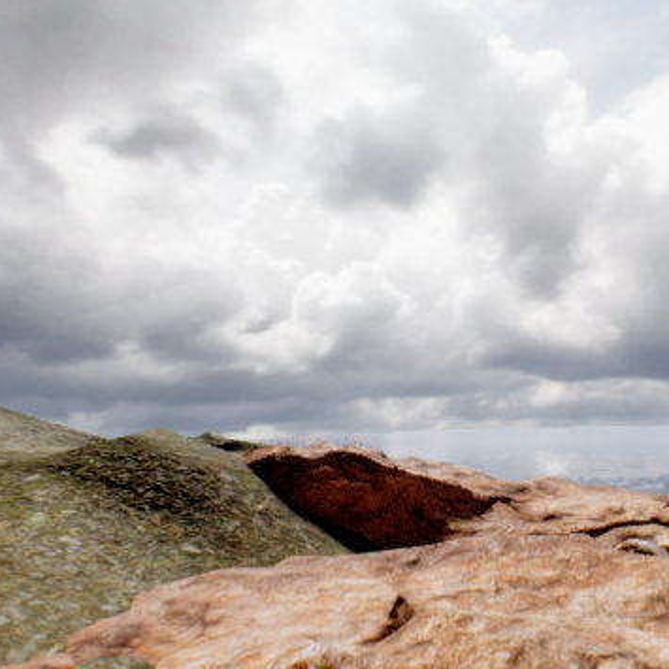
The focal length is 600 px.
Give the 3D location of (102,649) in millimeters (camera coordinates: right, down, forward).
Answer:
(-10050, 14278, 29806)

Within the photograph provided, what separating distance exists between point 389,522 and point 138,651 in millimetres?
30649

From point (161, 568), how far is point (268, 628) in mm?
12051

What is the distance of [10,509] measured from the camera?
45.2m

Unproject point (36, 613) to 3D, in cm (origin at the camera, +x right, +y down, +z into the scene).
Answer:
(-1389, 1352, 3232)

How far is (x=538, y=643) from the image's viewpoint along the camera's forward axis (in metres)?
24.6

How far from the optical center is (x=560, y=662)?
924 inches

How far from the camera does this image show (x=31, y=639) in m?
29.7

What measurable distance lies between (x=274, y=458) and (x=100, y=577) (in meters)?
23.6

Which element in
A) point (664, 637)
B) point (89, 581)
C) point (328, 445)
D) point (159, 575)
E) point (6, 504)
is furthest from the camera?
point (328, 445)

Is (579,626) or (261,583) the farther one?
(261,583)

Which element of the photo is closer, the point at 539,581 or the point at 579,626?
the point at 579,626

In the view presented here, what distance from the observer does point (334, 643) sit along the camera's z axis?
88.8 ft

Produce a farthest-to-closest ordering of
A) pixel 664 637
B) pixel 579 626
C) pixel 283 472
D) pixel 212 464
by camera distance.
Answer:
1. pixel 283 472
2. pixel 212 464
3. pixel 579 626
4. pixel 664 637

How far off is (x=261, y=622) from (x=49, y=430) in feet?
197

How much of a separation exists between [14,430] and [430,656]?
68094 millimetres

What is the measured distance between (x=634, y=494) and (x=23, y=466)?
6690 centimetres

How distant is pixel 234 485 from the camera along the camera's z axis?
54.4 m

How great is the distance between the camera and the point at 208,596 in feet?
118

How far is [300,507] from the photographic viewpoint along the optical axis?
2287 inches

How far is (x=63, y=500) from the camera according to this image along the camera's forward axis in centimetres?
4877

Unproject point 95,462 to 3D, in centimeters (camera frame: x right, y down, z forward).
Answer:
(-1896, 1065, 5389)

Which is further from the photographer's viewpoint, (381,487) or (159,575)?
(381,487)
